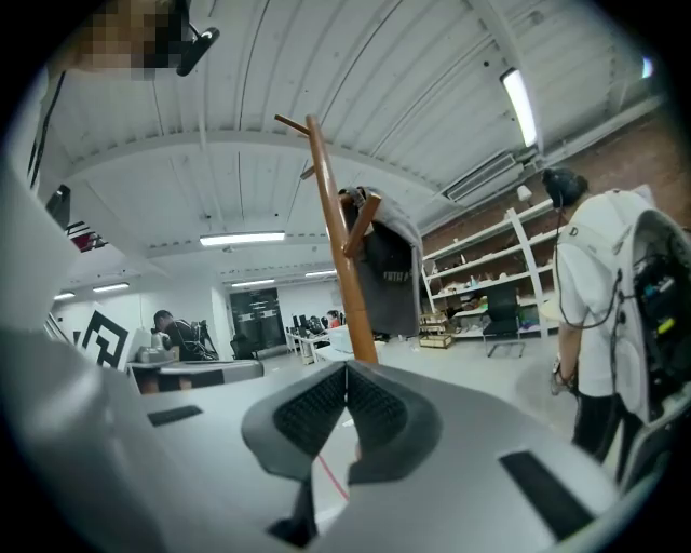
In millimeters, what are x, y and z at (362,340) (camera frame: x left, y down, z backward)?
(-21, 84, -207)

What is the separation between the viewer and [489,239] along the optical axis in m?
2.335

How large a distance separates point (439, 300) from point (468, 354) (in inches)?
57.70

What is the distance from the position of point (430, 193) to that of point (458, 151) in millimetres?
785

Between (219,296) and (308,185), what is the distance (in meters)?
3.793

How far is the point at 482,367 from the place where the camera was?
1567mm

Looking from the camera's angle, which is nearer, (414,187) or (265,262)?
(414,187)

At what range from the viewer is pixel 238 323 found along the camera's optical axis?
172.34 inches

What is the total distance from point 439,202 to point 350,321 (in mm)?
3568

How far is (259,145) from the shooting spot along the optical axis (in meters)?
1.048

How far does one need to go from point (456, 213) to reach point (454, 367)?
2.906 metres

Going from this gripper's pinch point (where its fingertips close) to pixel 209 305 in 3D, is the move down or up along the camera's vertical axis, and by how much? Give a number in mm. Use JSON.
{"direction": "down", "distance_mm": 571}

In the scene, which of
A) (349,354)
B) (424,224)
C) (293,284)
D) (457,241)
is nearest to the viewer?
(349,354)

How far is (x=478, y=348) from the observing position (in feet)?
6.816

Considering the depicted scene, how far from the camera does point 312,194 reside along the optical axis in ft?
6.941

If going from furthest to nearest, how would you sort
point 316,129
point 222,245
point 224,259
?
point 224,259 → point 222,245 → point 316,129

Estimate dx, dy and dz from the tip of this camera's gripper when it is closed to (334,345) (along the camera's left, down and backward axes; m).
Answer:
(0.139, 0.738, -1.706)

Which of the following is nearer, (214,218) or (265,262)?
(214,218)

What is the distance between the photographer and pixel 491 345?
1974 mm

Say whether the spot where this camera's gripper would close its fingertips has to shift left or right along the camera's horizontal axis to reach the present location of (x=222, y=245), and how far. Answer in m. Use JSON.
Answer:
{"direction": "left", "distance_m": 2.001}

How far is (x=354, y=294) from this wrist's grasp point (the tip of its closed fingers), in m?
0.119

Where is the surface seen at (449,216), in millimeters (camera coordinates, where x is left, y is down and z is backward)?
(-2203, -1300, -3034)

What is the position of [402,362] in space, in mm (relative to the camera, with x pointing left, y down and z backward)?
(-996, 1531, -2653)

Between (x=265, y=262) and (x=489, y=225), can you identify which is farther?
(x=265, y=262)

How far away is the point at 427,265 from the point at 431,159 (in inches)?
85.55

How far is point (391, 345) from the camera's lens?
3.814m

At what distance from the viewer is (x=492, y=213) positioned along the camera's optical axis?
2276 millimetres
